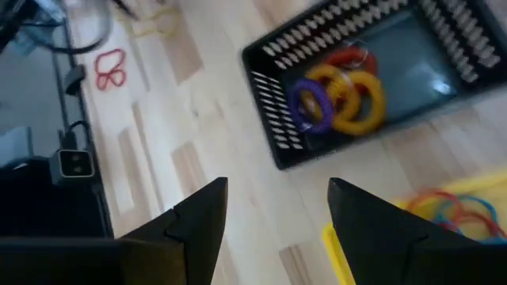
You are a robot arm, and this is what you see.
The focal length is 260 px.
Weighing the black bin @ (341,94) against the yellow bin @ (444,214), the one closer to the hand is the black bin.
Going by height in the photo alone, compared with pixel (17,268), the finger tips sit higher.
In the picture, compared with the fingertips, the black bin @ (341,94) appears higher.
